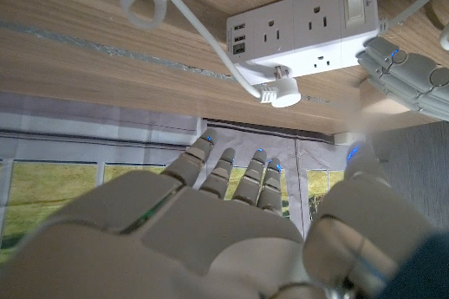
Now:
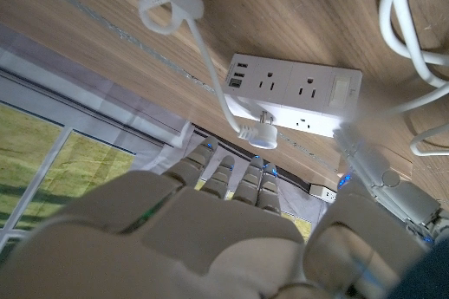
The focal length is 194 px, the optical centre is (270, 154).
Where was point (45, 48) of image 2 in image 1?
[51, 99]
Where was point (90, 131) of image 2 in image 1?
[120, 159]
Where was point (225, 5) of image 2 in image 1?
out of view
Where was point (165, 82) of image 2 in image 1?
[166, 85]
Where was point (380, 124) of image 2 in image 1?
[397, 33]
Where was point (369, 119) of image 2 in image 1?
[384, 32]
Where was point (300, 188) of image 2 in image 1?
[324, 142]
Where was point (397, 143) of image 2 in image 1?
[421, 48]
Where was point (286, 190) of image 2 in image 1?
[311, 148]
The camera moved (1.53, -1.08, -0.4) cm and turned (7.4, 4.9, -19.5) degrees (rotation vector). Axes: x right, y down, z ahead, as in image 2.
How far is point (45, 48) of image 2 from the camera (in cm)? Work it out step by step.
Match in image 1: (51, 99)
Lens distortion: small, but non-square pixels can throw off triangulation
Depth by eye ≈ 38.5 cm
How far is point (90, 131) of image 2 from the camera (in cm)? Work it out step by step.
Match in image 1: (120, 159)
Lens distortion: small
Without the rotation = (120, 159) rotated by (-7.4, -4.9, 19.5) degrees = (96, 128)
Shift in x = 96 - 90 = 6 px, too small to triangulate
Depth by eye ≈ 42.2 cm
